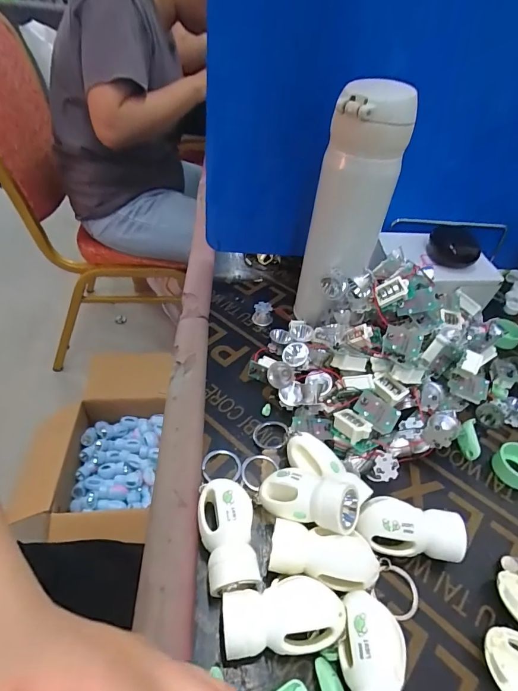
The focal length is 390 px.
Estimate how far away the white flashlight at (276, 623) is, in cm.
21.5
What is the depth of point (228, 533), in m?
0.23
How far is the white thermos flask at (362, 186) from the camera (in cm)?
35.7
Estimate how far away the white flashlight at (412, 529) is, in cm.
25.7
